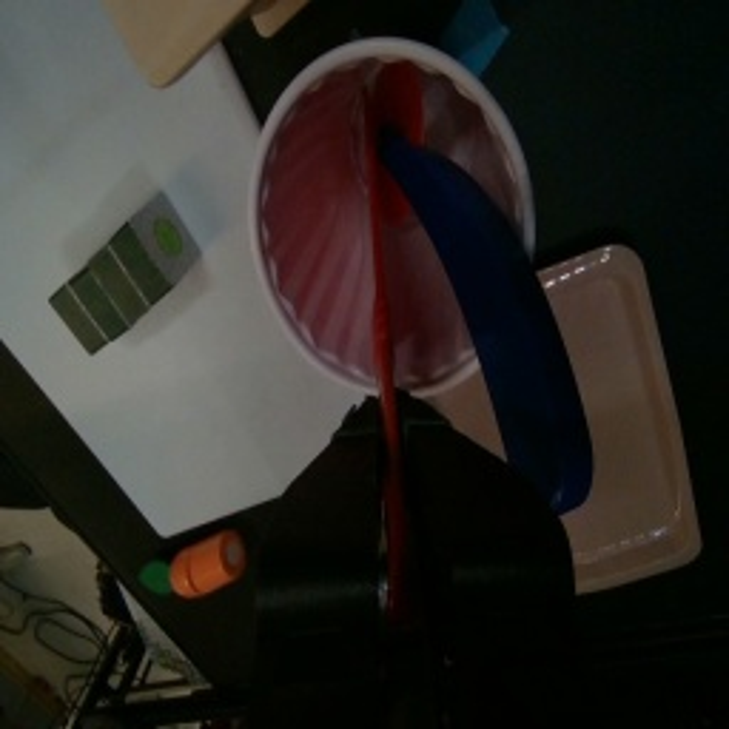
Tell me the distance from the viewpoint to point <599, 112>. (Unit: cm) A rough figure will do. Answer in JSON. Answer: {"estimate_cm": 23}
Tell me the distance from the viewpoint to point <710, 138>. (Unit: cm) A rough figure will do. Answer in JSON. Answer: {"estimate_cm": 23}
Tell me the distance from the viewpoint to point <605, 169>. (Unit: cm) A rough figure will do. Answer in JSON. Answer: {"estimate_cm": 24}
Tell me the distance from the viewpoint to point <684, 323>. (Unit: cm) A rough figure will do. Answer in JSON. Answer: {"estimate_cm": 27}
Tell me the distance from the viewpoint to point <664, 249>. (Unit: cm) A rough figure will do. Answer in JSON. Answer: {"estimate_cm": 25}
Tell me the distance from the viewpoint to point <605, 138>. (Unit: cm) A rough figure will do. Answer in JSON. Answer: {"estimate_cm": 23}
